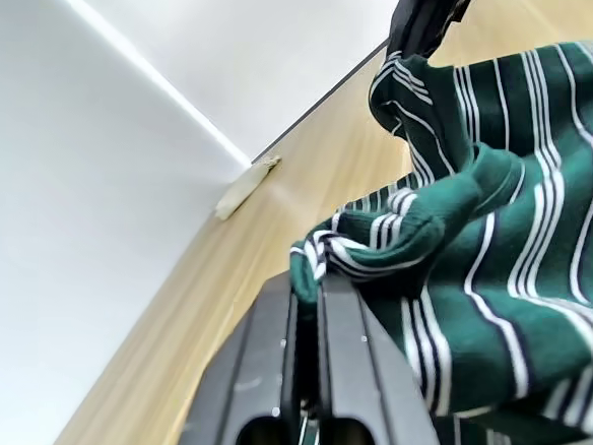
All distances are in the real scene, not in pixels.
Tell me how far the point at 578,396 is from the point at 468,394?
0.03 metres

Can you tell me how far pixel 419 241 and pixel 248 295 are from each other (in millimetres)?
337

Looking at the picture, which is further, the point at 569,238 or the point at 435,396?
the point at 569,238

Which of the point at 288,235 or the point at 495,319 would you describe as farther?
the point at 288,235

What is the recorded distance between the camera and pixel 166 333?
1.665 ft

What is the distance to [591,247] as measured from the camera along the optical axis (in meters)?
0.10

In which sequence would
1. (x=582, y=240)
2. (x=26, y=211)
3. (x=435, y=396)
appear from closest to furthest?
(x=435, y=396) < (x=582, y=240) < (x=26, y=211)

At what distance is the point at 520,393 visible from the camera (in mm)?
67

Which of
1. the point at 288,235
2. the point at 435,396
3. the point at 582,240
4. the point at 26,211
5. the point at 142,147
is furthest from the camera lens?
the point at 142,147

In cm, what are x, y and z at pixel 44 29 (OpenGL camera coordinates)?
(-61.1, 46.6, -77.1)

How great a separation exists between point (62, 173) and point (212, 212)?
0.36 m

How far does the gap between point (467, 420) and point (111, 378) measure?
64.8 cm

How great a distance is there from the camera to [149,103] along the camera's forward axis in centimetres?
91.4

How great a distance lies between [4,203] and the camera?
602mm

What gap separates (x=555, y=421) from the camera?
0.233 ft

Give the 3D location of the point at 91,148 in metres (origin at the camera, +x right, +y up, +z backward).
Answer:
(-0.490, 0.175, -0.760)

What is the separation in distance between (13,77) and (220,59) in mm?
474

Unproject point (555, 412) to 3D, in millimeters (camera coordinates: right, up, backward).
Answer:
(64, -47, -71)

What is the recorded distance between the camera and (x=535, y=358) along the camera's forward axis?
0.230ft

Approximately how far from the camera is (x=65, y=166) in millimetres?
704

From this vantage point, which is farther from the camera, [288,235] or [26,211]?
[26,211]

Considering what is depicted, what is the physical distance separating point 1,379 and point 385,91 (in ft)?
2.33

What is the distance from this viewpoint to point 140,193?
31.58 inches
